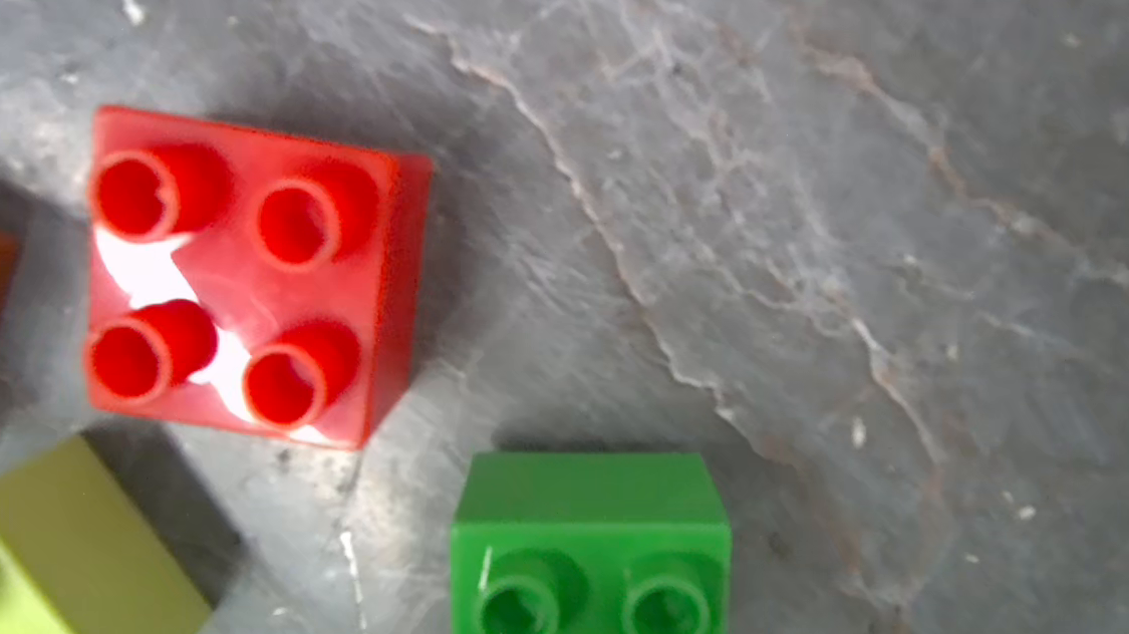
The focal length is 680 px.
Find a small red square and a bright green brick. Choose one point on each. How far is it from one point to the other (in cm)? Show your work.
Small red square: pixel (258, 234), depth ≈ 6.8 cm
Bright green brick: pixel (11, 627), depth ≈ 8.1 cm
Offset across the image ≈ 5.6 cm
Depth offset = 8.1 - 6.8 = 1.3 cm
Distance = sqrt(offset across the image^2 + depth offset^2) = sqrt(5.6^2 + 1.3^2) = 5.7 cm
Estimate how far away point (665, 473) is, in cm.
8.8
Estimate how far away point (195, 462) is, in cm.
9.7
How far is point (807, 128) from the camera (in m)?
0.089
